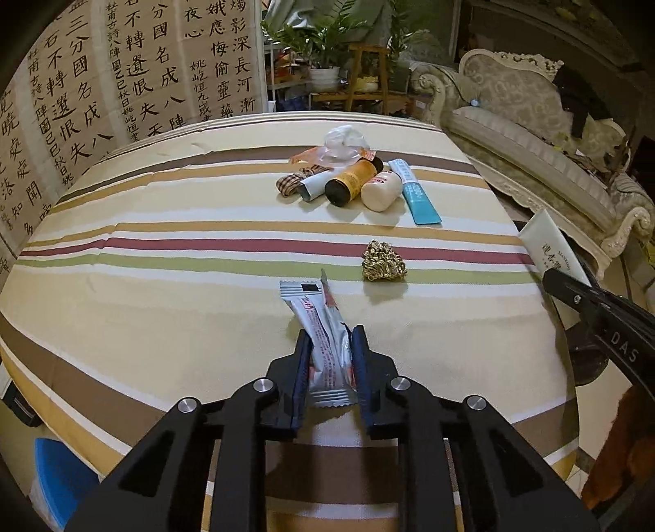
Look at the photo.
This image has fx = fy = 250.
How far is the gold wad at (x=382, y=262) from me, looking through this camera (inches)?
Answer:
I'd estimate 5.8 in.
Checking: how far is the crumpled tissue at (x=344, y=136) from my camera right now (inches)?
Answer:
Its depth is about 8.6 in.
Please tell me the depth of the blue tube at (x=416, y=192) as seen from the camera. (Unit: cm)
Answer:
Approximately 19.8 cm.
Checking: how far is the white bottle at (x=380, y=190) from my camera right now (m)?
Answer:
0.177 m or so.
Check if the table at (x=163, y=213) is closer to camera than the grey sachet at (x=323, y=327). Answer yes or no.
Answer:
no
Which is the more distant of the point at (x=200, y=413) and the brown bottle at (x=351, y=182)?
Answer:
That would be the brown bottle at (x=351, y=182).
